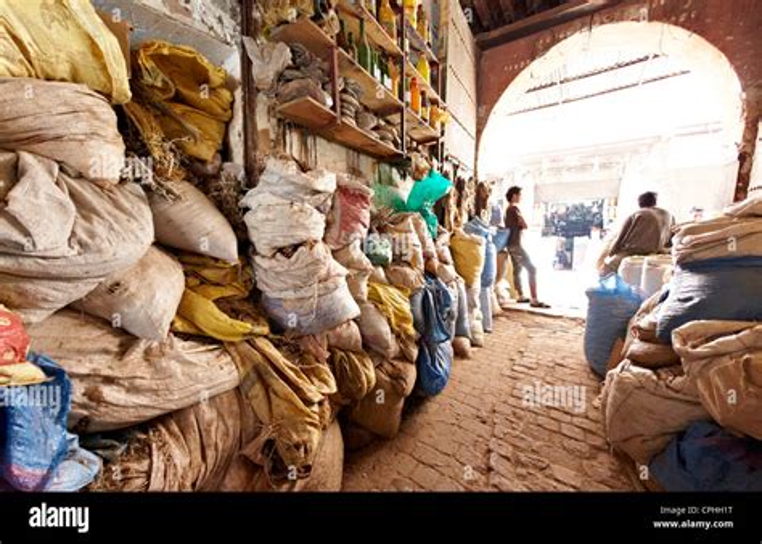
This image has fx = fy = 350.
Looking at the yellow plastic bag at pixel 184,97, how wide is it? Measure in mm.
Just about 453 mm.
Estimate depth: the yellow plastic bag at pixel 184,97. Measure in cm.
Estimated at 163 cm.
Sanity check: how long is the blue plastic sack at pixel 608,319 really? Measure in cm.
Somewhere around 80 cm.
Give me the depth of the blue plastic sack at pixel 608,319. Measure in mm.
Approximately 2815 mm.
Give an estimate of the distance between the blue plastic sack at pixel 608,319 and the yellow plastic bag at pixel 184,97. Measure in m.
3.25 m or so.
